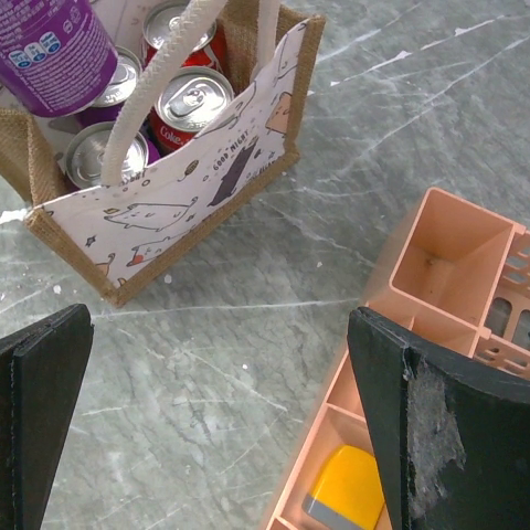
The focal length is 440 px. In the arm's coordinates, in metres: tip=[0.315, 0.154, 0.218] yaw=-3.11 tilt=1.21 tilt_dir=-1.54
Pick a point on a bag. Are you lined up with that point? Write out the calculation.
Bag: at (172, 204)
Going straight down, the gripper lands at: (232, 368)
Error right in the picture ≈ -0.040 m
Error up in the picture ≈ 0.097 m
Picture right, in the arm's axes = (cos(yaw), sin(yaw)) = (cos(-3.11), sin(-3.11)) = (-1.000, -0.032)
Picture up, in the arm's axes = (-sin(yaw), cos(yaw)) = (0.032, -1.000)
Move = error right × picture right + error up × picture up = -0.040 × (-1.000, -0.032) + 0.097 × (0.032, -1.000) = (0.043, -0.096) m
Target = tip + move = (0.315, 0.154) + (0.043, -0.096) = (0.358, 0.058) m
Length of the move = √(0.043² + (-0.096)²) = 0.105 m
Lined up (within 0.02 m)? 0.105 ≥ 0.02, so no
